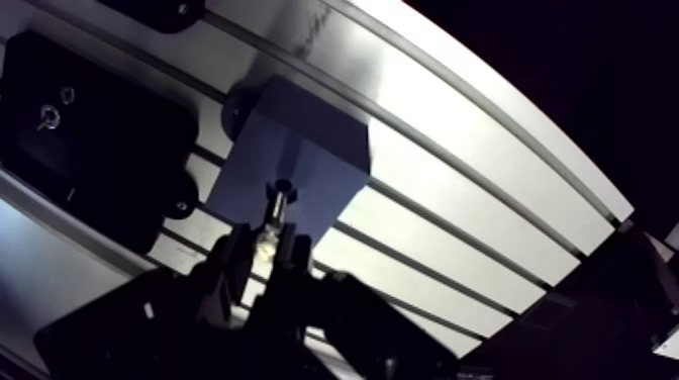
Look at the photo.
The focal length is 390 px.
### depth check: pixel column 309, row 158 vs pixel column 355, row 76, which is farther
From the camera's viewpoint, the farther of pixel column 309, row 158 and pixel column 355, row 76 is pixel column 355, row 76.

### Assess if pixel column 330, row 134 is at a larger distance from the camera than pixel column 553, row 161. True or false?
False

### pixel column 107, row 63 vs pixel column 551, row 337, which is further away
As for pixel column 107, row 63 and pixel column 551, row 337, the farther away is pixel column 551, row 337.

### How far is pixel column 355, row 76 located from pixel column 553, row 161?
The straight-line distance between pixel column 355, row 76 and pixel column 553, row 161 is 17.7cm.

